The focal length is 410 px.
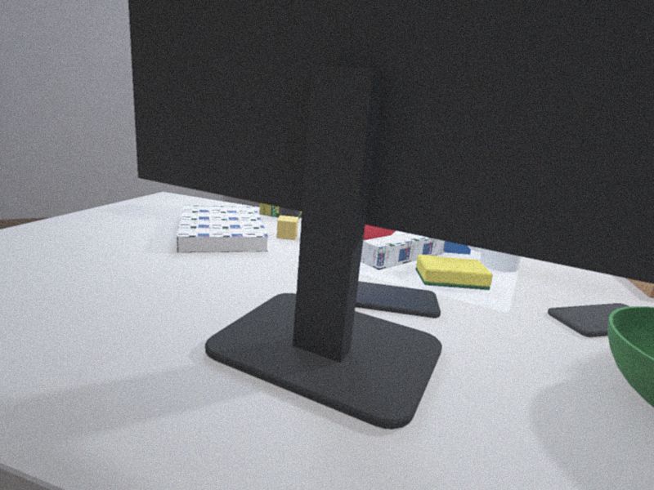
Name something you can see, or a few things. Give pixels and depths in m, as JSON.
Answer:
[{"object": "monitor", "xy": [399, 153], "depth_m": 0.359}, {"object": "sponge", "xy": [453, 272], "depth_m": 0.635}, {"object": "block", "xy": [287, 228], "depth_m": 0.797}, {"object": "book", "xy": [221, 229], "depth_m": 0.733}]

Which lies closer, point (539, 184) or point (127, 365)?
point (539, 184)

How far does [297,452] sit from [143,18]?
0.46 metres

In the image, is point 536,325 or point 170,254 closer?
point 536,325

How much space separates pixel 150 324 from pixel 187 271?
159 millimetres

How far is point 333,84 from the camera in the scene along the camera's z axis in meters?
0.34

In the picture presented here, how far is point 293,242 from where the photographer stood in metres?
0.79

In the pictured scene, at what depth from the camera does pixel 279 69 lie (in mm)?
389

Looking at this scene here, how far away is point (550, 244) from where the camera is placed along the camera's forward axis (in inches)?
12.74

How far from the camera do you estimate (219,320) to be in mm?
486

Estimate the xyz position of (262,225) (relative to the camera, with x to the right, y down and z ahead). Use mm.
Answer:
(-123, -36, 780)

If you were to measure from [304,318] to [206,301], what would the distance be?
0.17 metres

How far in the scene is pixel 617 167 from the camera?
11.52 inches

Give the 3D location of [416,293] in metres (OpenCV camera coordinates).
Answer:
(0.128, 0.069, 0.590)

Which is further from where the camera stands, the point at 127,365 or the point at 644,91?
the point at 127,365

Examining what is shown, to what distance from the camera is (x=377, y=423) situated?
33.9 cm

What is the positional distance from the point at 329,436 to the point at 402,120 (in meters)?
0.27

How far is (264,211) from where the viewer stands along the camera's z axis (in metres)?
0.96
